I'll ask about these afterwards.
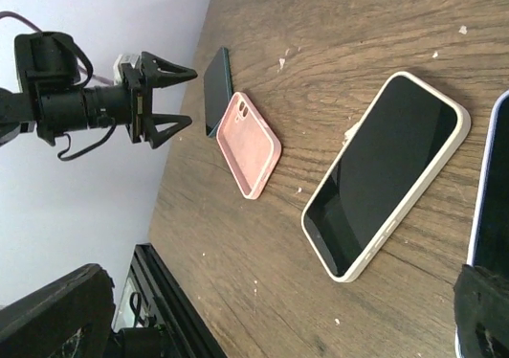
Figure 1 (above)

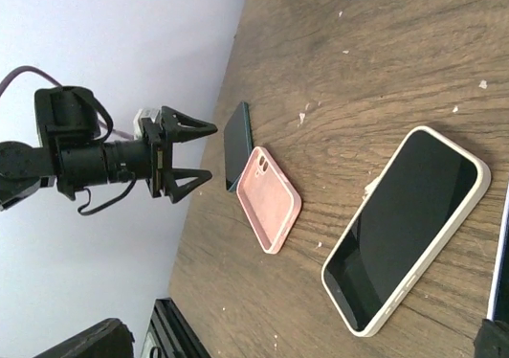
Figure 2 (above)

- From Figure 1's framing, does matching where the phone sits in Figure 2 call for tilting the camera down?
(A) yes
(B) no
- B
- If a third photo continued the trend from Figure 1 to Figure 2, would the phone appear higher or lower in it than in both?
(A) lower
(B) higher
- A
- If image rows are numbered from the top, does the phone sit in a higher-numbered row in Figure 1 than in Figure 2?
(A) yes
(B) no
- B
